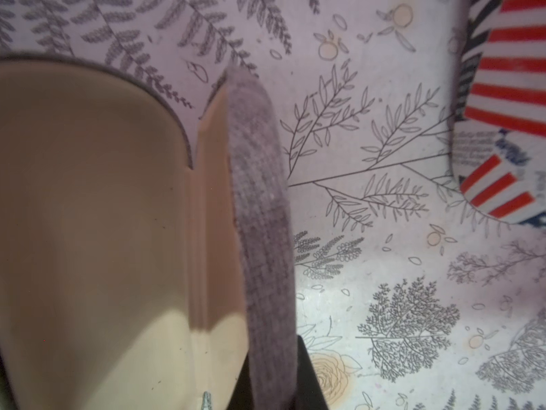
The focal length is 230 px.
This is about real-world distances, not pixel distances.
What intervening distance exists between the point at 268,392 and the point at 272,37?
0.381 ft

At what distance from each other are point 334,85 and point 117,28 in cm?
8.7

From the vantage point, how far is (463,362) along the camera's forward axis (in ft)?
0.429

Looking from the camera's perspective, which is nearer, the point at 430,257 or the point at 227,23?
the point at 227,23

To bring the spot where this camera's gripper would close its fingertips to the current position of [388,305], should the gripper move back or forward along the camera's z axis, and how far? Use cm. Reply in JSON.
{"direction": "forward", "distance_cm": 2.8}

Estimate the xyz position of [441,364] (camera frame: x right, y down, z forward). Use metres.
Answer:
(0.103, 0.091, 0.131)

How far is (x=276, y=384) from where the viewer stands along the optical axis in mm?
62

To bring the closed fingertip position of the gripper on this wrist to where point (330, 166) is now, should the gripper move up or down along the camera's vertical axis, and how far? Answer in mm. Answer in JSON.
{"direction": "up", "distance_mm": 70}

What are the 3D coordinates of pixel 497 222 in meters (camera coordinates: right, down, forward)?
(0.119, 0.009, 0.113)

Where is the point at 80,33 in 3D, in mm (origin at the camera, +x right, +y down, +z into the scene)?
(-73, -61, 94)

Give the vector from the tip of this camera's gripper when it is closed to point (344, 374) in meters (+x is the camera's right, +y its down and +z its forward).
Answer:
(0.037, 0.040, 0.036)

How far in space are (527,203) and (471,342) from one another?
98mm

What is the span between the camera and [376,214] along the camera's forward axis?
0.111m

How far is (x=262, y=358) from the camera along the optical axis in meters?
0.063

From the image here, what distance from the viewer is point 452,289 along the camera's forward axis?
4.74 inches

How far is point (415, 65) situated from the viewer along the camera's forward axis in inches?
3.87

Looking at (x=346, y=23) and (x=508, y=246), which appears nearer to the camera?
(x=346, y=23)

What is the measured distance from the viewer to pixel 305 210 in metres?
0.110

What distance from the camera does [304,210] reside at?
110 millimetres

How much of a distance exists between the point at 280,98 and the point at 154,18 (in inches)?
2.16

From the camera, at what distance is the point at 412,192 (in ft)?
0.358

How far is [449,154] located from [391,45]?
5.4 centimetres

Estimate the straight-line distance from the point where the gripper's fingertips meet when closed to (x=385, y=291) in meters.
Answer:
0.062

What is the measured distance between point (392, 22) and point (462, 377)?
18.9 centimetres
